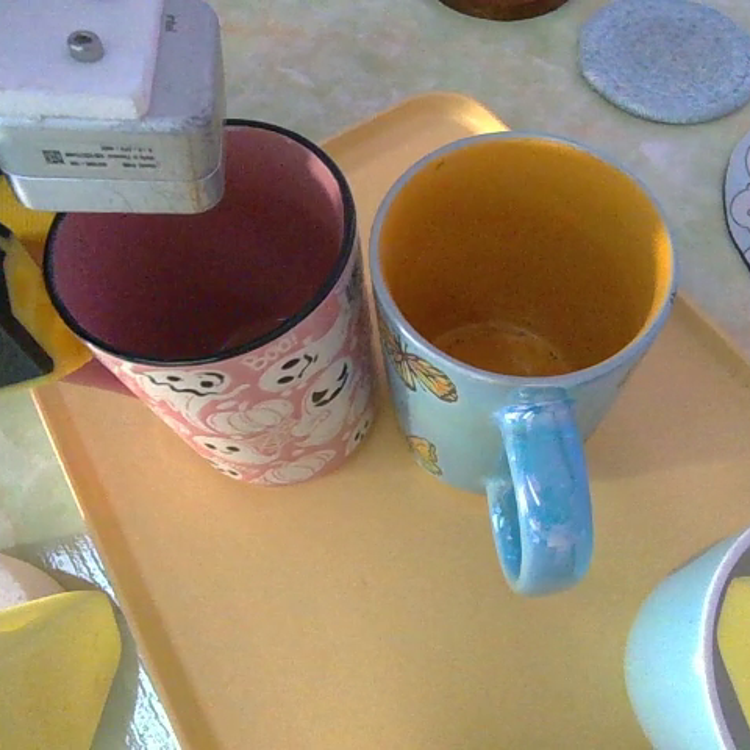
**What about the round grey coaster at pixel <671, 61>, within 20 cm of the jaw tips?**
No

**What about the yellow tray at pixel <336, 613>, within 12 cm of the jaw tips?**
No

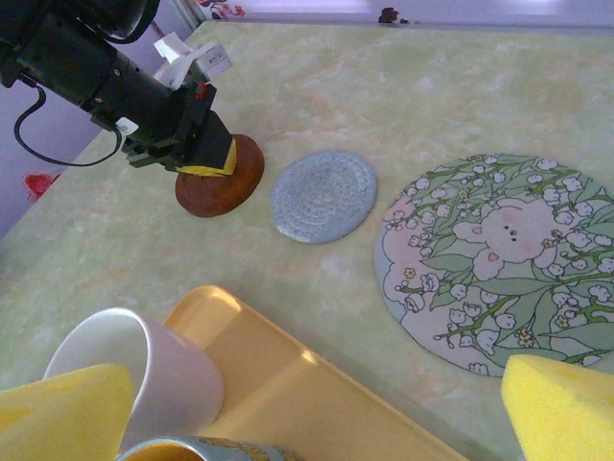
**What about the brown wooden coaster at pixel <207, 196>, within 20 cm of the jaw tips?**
No

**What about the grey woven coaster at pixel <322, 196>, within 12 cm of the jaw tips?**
No

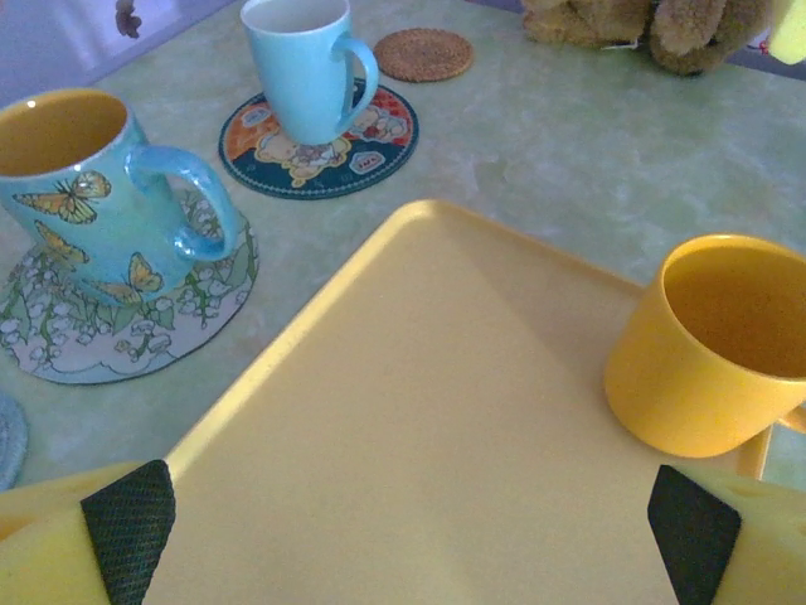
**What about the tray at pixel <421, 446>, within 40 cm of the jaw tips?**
Yes

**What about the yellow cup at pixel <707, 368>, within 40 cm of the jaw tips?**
Yes

